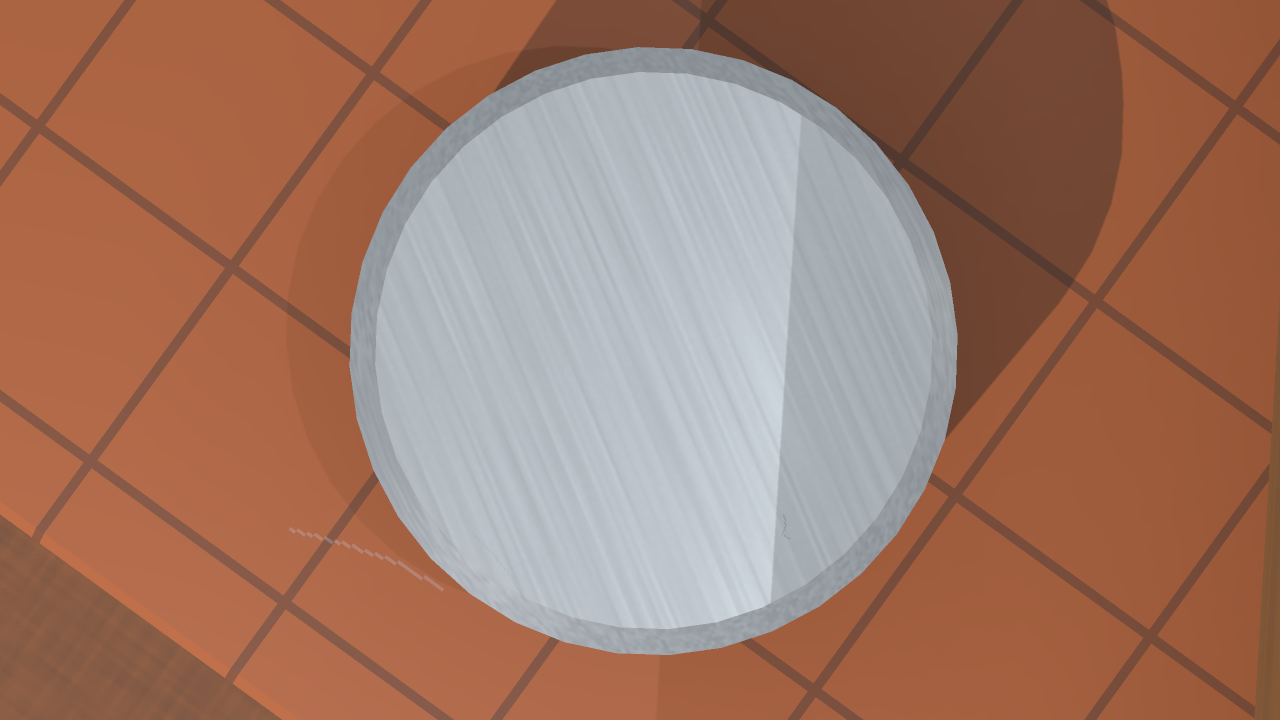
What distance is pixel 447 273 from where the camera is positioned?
336mm

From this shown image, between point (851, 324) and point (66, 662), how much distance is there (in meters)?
0.98

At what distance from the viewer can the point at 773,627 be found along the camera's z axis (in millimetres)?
339

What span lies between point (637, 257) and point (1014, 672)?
91 mm

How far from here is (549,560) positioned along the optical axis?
13.19 inches

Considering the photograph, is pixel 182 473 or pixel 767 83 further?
pixel 182 473

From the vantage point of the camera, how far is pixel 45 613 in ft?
4.08

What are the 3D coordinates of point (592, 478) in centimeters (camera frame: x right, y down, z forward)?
(-0.7, 1.6, 33.5)

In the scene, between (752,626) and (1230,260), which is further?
(1230,260)

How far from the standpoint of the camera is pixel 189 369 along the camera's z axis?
0.37 m

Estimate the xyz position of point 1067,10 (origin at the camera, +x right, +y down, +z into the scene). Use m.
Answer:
(0.065, -0.053, 0.371)

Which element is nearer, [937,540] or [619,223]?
[619,223]

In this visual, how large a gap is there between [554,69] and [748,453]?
60mm

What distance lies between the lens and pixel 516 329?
33.6 cm

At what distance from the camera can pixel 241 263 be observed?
37.1 cm

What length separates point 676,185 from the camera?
336 millimetres

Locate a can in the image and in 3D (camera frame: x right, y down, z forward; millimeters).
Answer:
(653, 351), at (2, -1, 336)
